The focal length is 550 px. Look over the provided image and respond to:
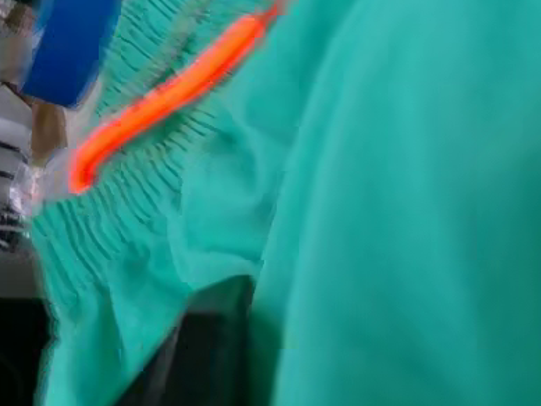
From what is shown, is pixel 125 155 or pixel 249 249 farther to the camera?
pixel 125 155

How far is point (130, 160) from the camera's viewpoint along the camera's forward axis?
13.9 centimetres

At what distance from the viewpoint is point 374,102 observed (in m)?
0.081

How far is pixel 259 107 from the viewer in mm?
111

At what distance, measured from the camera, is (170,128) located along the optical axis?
13.4 centimetres

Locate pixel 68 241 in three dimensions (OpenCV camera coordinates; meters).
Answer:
(-0.053, 0.010, 0.145)

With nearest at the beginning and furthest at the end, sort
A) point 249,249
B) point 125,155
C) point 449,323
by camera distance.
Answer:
point 449,323 → point 249,249 → point 125,155

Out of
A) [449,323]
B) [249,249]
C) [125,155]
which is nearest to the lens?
[449,323]

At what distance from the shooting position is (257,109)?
111 millimetres

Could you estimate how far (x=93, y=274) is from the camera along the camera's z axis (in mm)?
127

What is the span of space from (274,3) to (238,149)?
36 millimetres

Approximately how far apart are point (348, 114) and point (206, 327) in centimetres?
3.8

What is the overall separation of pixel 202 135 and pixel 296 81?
1.08 inches

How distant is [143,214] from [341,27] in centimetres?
6.1

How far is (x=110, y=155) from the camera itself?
142 millimetres

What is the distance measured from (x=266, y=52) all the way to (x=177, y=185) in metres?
0.035

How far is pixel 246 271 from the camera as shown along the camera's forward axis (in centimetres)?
9.6

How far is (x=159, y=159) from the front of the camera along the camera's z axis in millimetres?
132

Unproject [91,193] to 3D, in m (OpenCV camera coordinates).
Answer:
(-0.047, -0.002, 0.145)

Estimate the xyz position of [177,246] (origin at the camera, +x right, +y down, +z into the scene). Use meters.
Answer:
(-0.020, 0.009, 0.116)

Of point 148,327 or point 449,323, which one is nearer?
point 449,323
